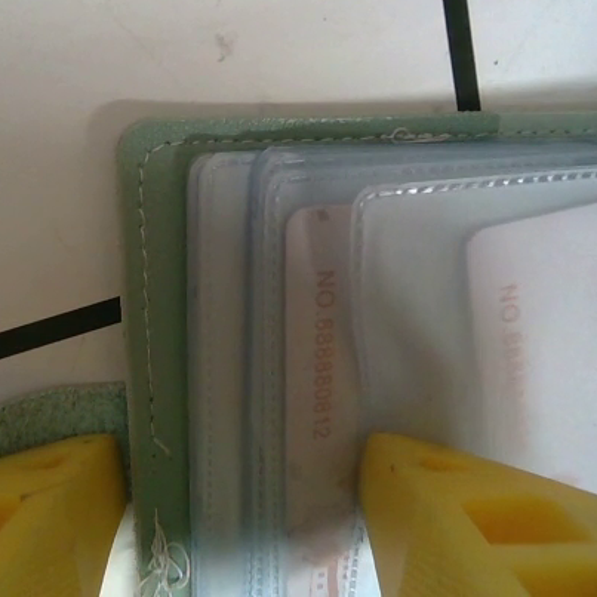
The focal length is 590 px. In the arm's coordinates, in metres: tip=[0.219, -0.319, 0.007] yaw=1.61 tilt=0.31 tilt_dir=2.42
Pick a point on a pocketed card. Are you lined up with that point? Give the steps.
Pocketed card: at (590, 294)
Going straight down, the gripper lands at: (238, 458)
Offset right in the picture ≈ 0.052 m
Offset up in the picture ≈ 0.027 m
Picture right, in the arm's axes = (cos(yaw), sin(yaw)) = (cos(1.61), sin(1.61)) = (-0.039, 0.999)
Picture up, in the arm's axes = (-sin(yaw), cos(yaw)) = (-0.999, -0.039)
Move = offset right * picture right + offset up * picture up = 0.052 * (-0.039, 0.999) + 0.027 * (-0.999, -0.039) = (-0.029, 0.051) m
Goal = tip + move = (0.219, -0.319) + (-0.029, 0.051) = (0.190, -0.268) m
Length of the move = sqrt((-0.029)^2 + 0.051^2) = 0.059 m
Lined up (within 0.02 m)? 0.059 >= 0.02, so no
